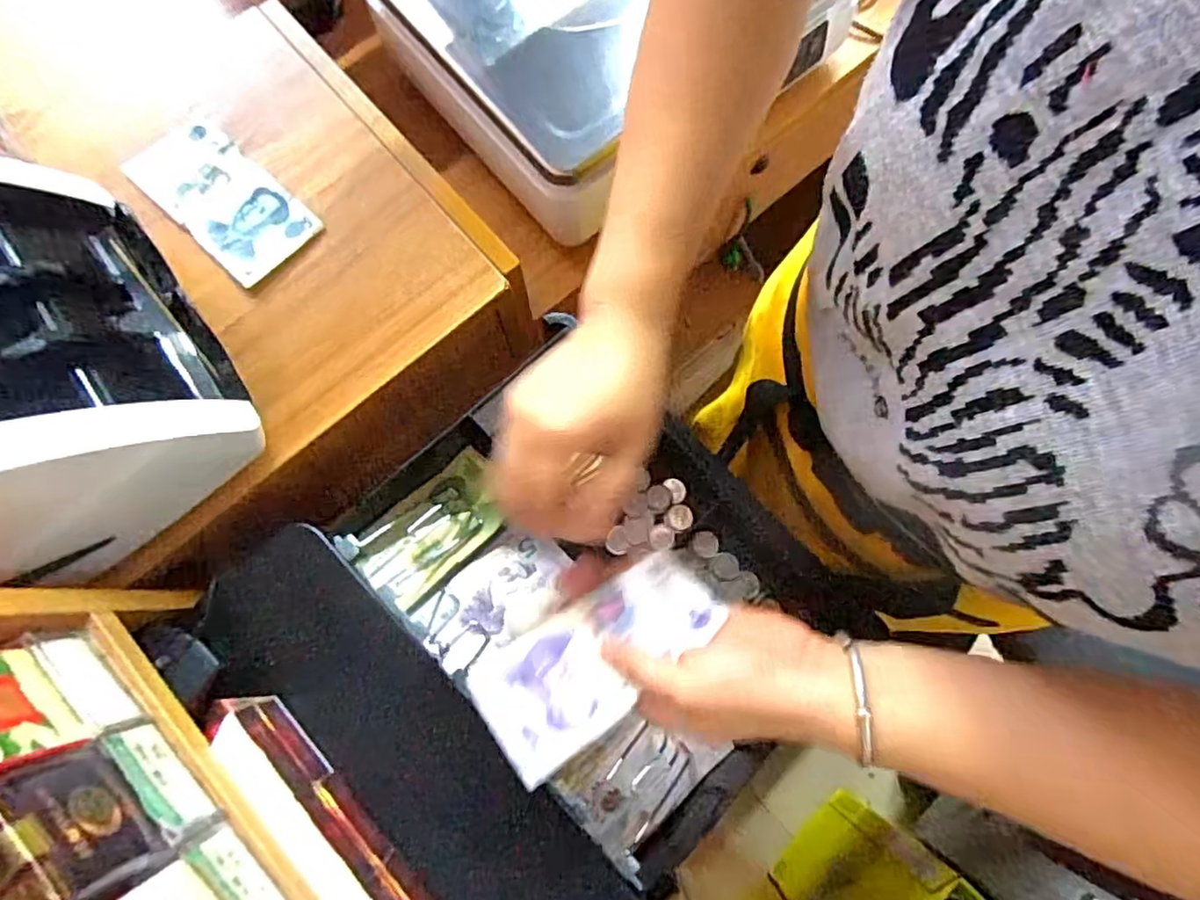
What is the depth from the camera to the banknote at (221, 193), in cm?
45.2
